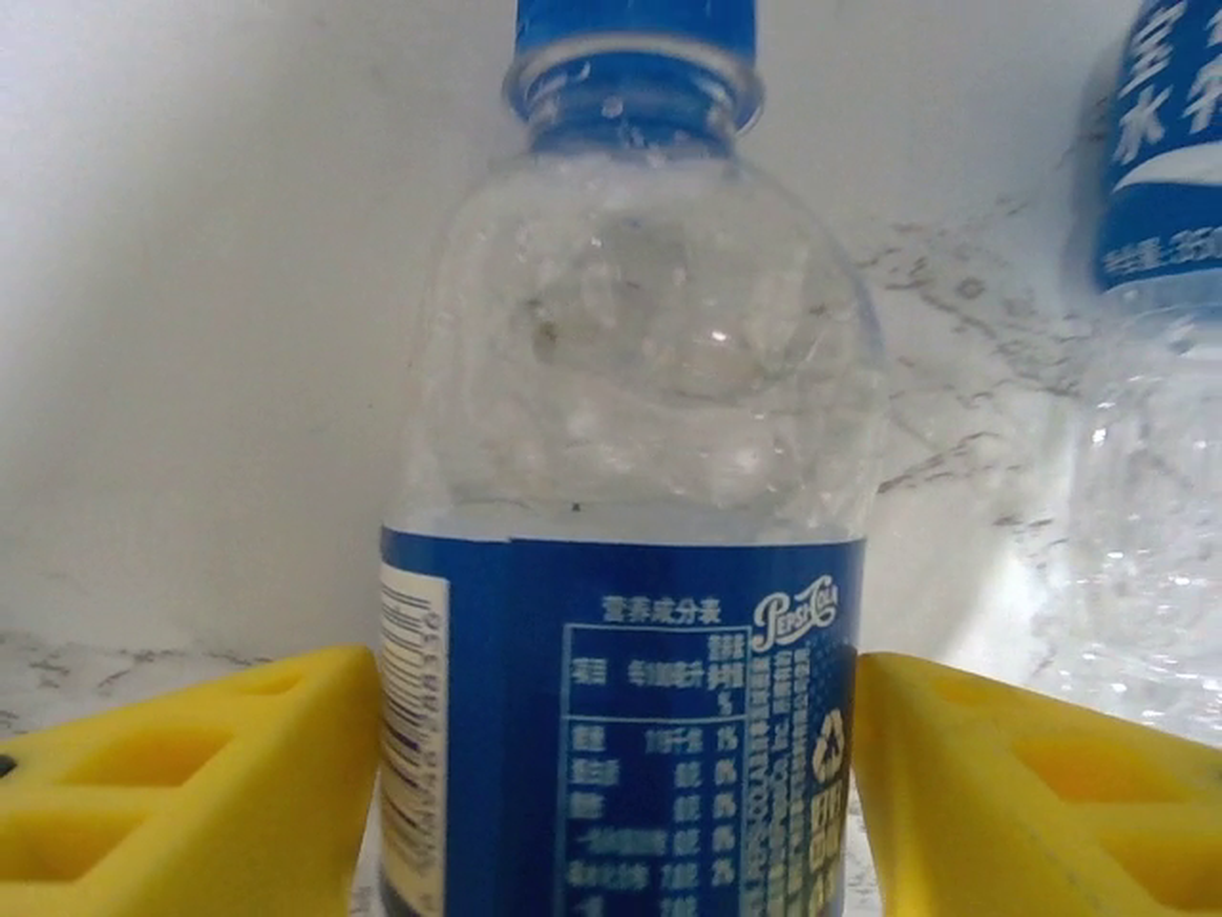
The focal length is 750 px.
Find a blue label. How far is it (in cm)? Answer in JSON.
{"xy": [617, 717], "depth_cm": 7.0}
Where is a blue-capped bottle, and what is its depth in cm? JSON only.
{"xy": [625, 524], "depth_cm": 7.4}
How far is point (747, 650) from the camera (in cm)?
7.2
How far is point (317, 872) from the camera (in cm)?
7.8
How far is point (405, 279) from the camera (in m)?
0.112
